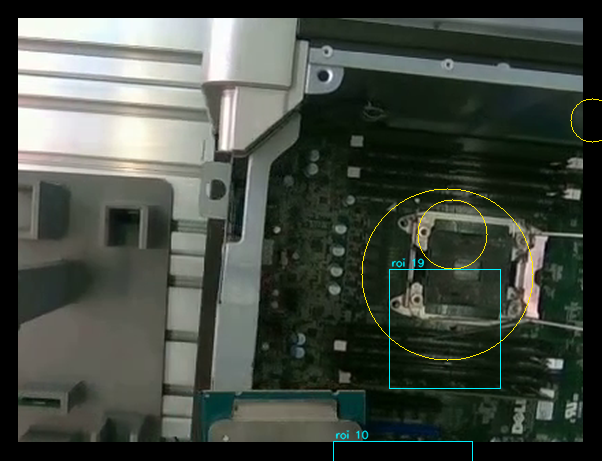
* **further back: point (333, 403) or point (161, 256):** Point (161, 256)
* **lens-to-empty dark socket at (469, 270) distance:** 0.384 meters
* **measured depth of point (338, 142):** 0.377 meters
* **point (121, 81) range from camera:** 0.378 meters
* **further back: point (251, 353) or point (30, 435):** Point (30, 435)
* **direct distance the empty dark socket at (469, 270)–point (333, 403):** 0.252 meters
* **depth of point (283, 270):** 0.373 meters
